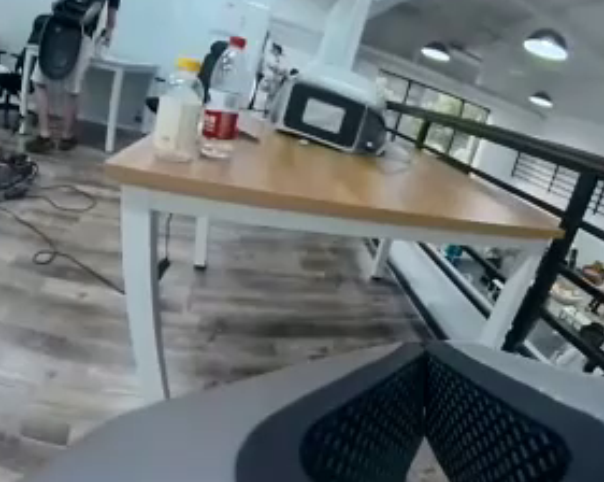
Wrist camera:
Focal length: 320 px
When pixel x=600, y=162 and pixel x=353, y=39 are compared by distance to the camera, the closer is pixel x=600, y=162.
Looking through the camera, pixel x=138, y=54 is about 11 ft away.
Pixel x=304, y=248 sits 7 ft from the camera.
The 3D distance between pixel x=304, y=248 and pixel x=547, y=280 comes to 5 ft.
Looking through the camera, pixel x=463, y=302 is about 5 ft away.
distance from pixel x=499, y=330 to pixel x=353, y=39 is roughly 12 ft
Pixel x=547, y=280 lies at roughly 3 ft from the camera.
The vector from pixel x=463, y=302 to pixel x=600, y=162 has a length of 3 ft.
